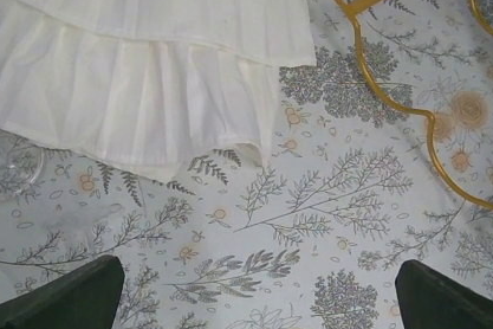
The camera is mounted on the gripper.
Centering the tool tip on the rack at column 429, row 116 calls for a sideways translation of 16 centimeters to the right.
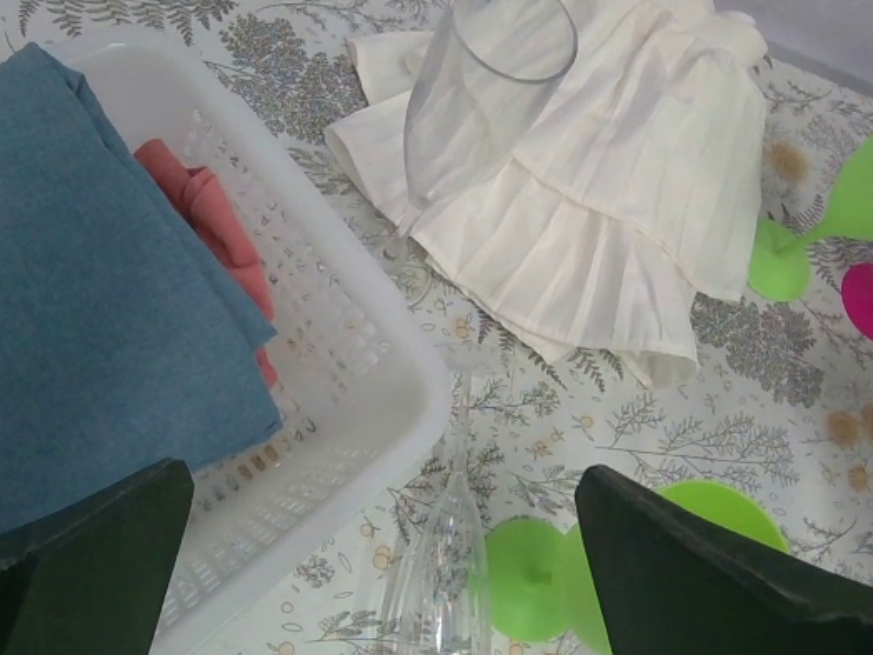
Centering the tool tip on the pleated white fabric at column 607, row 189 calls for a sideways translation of 15 centimeters to the right.
